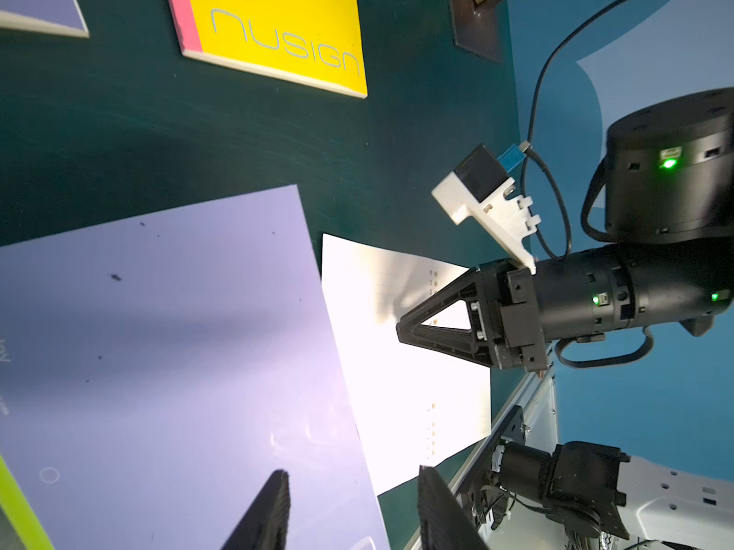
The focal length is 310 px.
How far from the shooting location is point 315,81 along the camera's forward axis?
226 mm

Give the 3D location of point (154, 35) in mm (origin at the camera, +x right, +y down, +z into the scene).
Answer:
(-110, -115, 161)

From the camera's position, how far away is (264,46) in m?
0.197

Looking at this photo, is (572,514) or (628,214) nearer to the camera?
(628,214)

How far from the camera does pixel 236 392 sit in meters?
0.181

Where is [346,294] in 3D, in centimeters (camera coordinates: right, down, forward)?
(-1.7, 1.5, 24.5)

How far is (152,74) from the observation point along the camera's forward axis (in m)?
0.159

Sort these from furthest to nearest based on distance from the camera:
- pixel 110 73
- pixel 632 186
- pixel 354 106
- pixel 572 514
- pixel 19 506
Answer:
pixel 572 514 → pixel 354 106 → pixel 632 186 → pixel 110 73 → pixel 19 506

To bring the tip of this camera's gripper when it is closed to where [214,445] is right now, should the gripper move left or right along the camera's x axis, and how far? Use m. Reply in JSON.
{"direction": "left", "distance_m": 0.085}

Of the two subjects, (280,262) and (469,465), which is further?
(469,465)

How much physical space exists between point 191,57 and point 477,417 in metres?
0.438

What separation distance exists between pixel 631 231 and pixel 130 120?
277 mm

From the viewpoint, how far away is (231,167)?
0.609ft

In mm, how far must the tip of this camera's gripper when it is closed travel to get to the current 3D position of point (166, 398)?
120

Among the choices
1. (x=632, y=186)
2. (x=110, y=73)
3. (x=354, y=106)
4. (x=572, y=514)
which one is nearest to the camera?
(x=110, y=73)

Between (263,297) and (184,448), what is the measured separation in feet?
0.292

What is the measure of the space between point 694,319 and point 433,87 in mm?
290

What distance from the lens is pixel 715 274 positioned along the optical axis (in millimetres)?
180

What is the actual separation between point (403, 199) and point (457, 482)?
0.320m

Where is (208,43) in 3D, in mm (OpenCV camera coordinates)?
(-88, -119, 173)

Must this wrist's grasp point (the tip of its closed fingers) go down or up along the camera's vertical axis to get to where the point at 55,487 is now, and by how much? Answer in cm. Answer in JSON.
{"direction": "down", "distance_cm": 3.1}

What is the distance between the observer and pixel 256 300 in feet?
0.629

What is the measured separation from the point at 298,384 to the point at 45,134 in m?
0.177

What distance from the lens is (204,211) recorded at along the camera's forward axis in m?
0.173

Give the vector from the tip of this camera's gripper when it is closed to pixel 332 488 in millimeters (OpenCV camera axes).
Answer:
(-24, 100, 138)

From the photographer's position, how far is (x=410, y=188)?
0.309 metres

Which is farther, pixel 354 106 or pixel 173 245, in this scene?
pixel 354 106
